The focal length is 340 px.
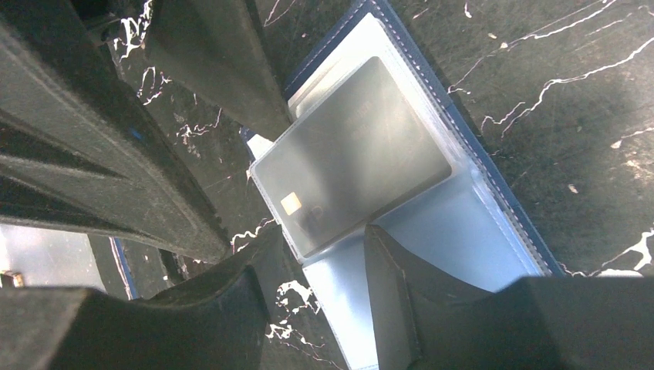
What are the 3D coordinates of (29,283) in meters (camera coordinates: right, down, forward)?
(-0.446, 0.142, 0.495)

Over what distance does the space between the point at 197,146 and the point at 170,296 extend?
16.4 cm

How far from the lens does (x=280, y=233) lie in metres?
0.14

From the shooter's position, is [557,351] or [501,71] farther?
[501,71]

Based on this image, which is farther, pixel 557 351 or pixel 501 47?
pixel 501 47

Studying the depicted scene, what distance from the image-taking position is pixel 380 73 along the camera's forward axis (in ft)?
0.43

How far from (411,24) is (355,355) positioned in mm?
153

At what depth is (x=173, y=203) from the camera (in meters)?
0.09

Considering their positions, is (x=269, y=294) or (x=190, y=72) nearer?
(x=269, y=294)

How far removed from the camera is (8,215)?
3.44 inches

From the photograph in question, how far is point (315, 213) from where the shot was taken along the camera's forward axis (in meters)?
0.16

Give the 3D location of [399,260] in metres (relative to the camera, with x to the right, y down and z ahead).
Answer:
(0.021, 0.021, 0.098)

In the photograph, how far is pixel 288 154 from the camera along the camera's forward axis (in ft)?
0.53

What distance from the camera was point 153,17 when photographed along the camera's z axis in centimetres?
14.2

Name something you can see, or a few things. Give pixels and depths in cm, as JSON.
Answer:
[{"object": "table", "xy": [578, 77], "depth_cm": 10.6}, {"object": "grey card", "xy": [355, 154], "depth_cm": 14.1}, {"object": "open holder", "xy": [463, 223], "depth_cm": 12.9}]

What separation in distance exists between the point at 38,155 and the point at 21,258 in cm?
58.1

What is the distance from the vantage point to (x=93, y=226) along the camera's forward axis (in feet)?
0.32
